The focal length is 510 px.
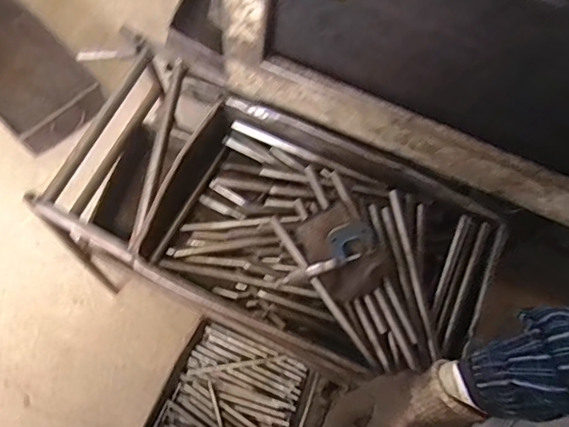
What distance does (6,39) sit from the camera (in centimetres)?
150.4

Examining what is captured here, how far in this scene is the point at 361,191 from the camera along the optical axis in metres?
0.753

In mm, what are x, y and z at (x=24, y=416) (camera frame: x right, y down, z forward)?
(-655, 510, 1260)

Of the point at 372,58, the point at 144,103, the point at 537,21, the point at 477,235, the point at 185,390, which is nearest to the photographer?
the point at 537,21

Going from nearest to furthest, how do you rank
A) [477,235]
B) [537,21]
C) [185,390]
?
[537,21], [477,235], [185,390]

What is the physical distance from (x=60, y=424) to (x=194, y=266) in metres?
0.838

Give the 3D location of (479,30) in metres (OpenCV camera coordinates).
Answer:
(0.202, -0.190, 0.527)

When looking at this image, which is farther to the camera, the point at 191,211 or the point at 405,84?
the point at 191,211

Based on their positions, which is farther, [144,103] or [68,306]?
[68,306]

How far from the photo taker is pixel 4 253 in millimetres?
1368

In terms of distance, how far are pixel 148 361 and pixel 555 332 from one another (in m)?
1.095

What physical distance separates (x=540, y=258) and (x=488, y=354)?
3.231ft

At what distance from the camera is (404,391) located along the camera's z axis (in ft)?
1.611

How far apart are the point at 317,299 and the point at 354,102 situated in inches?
10.80

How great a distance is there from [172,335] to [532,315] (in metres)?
1.033

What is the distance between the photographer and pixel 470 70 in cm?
59.4

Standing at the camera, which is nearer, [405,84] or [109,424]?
[405,84]

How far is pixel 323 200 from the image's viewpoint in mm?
722

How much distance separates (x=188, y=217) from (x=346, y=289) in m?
0.262

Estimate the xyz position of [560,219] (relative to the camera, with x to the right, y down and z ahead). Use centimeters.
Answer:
(39.9, 0.8, 73.5)

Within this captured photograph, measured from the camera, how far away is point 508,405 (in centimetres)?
44.7

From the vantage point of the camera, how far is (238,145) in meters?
0.797

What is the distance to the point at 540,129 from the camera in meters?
0.654
